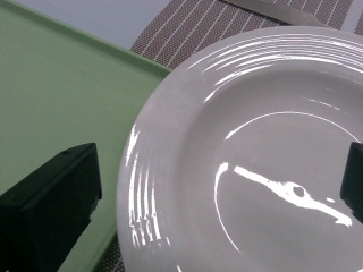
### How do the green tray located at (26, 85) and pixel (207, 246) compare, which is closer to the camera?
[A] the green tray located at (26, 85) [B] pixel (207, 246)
[B] pixel (207, 246)

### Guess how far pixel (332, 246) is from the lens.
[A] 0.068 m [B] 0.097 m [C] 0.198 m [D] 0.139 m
[D] 0.139 m

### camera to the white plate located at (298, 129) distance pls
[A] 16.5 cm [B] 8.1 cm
[A] 16.5 cm

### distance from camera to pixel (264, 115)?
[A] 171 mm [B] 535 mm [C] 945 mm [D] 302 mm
[A] 171 mm

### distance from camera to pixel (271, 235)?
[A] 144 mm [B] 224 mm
[A] 144 mm

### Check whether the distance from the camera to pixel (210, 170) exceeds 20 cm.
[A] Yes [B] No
[B] No

